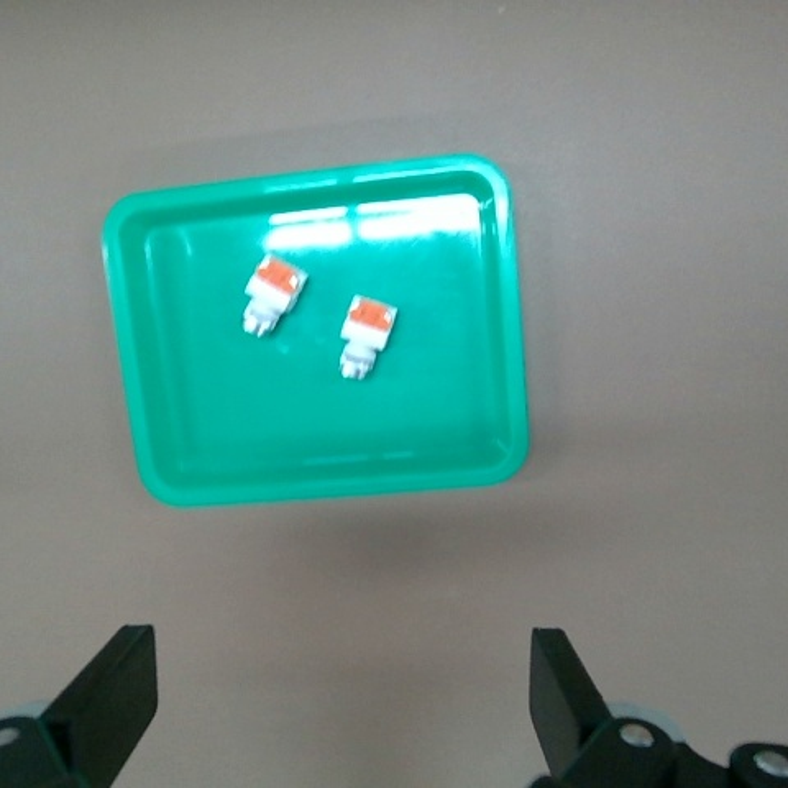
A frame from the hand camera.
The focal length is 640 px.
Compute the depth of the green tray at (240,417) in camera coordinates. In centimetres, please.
56.5 centimetres

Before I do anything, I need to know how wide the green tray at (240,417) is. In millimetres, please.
331 millimetres

